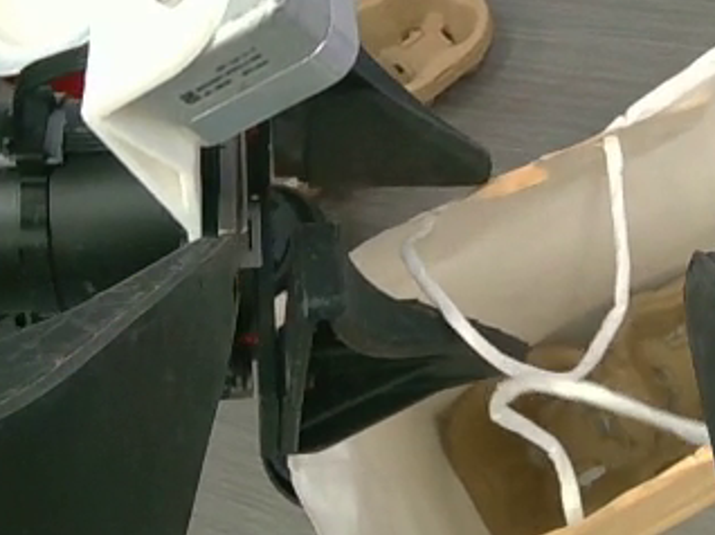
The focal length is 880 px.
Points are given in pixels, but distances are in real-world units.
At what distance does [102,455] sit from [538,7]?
1.980 feet

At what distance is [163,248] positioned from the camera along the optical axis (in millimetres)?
232

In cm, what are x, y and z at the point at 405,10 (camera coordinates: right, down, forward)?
(3.6, -19.3, 64.7)

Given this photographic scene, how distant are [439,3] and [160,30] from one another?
501 mm

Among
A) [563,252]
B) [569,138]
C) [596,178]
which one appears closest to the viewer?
[596,178]

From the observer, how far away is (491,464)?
514 millimetres

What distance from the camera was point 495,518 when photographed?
1.650 feet

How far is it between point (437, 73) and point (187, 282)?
0.483 metres

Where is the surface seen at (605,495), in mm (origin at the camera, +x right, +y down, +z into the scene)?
(143, 131, 509)

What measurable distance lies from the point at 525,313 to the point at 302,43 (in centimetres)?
28.4

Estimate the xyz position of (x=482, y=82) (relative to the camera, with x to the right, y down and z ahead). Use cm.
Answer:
(9.3, -13.8, 64.0)

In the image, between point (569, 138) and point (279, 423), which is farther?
point (569, 138)

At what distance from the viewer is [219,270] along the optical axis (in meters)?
0.147

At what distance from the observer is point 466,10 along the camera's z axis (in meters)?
0.605

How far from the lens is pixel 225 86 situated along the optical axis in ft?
0.573

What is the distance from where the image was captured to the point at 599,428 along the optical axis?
1.701 ft

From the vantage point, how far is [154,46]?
168mm

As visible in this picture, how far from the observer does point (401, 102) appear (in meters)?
0.284

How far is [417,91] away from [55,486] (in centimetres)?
52.1

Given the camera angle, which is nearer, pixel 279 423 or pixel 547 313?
pixel 279 423

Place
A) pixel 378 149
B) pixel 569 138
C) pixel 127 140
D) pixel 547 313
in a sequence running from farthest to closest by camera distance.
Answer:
pixel 569 138, pixel 547 313, pixel 378 149, pixel 127 140

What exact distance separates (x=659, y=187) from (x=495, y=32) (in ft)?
0.997
